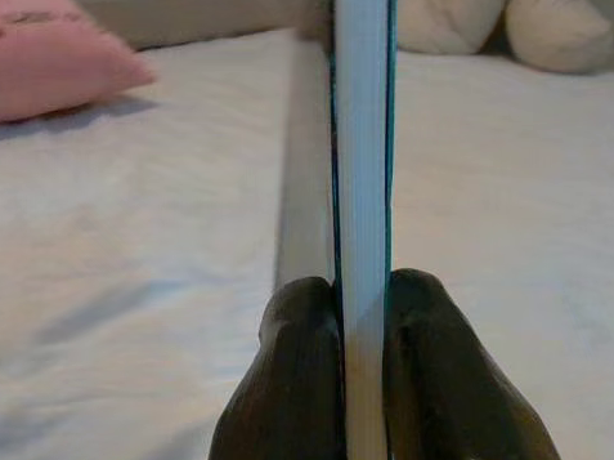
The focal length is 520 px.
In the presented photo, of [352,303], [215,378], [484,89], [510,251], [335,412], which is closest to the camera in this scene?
[335,412]

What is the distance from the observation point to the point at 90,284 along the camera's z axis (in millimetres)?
345

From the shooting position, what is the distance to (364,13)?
3.03 inches

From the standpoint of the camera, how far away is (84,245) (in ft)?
1.253

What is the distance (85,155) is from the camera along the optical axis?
0.520 metres

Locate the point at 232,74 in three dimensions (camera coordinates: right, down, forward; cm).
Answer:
(-11.7, -24.4, 83.1)

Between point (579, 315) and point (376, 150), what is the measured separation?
1.098 ft

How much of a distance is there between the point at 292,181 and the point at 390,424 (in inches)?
17.08

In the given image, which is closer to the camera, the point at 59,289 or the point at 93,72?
the point at 59,289

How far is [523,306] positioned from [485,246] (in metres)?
0.077

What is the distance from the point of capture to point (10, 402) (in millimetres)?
270

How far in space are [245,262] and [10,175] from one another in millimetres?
248

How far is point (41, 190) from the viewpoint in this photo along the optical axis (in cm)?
45.1

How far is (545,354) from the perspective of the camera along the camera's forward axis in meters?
0.318

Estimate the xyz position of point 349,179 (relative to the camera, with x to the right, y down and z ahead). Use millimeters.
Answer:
(7, -8, 82)

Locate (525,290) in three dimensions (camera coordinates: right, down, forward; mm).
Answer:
(160, 44, 376)

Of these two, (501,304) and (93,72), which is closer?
(501,304)

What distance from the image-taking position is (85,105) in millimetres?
639

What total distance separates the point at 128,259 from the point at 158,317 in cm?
7.0

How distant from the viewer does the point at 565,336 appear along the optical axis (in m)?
0.334

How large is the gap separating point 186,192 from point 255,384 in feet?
1.357

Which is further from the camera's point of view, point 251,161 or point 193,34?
point 193,34

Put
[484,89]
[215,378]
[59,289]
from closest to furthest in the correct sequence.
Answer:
[215,378]
[59,289]
[484,89]
